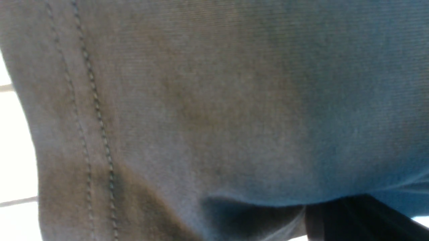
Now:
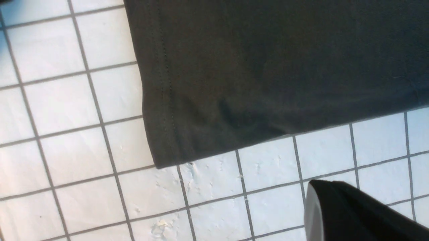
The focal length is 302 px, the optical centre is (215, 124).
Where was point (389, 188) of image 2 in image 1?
out of view
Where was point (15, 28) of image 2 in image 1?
out of view
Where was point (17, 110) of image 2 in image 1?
out of view
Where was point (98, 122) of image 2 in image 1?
out of view
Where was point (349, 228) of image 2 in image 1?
on the gripper
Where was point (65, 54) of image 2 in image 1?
out of view
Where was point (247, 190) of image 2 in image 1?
out of view
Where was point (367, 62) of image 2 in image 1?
out of view
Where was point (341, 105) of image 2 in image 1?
out of view
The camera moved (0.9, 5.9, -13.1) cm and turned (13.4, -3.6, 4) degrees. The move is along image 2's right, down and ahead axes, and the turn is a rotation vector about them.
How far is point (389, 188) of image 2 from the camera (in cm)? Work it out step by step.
Same point in image 1: out of view, so can't triangulate
Depth by eye ≈ 25.7 cm
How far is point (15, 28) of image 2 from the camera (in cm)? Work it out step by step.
Same point in image 1: out of view, so can't triangulate
Depth by eye ≈ 21.1 cm
